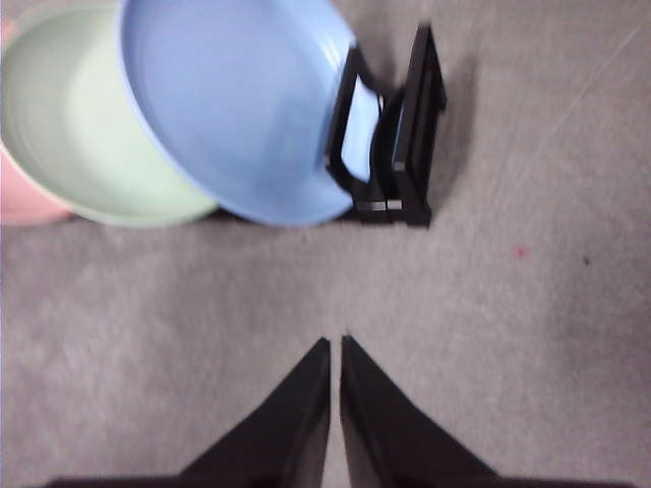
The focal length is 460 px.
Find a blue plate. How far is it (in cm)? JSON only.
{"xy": [234, 78], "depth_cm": 31.6}
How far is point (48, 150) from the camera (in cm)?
33.6
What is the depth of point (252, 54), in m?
0.329
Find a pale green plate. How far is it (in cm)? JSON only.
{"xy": [73, 134], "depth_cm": 35.4}
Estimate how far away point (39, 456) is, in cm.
35.5
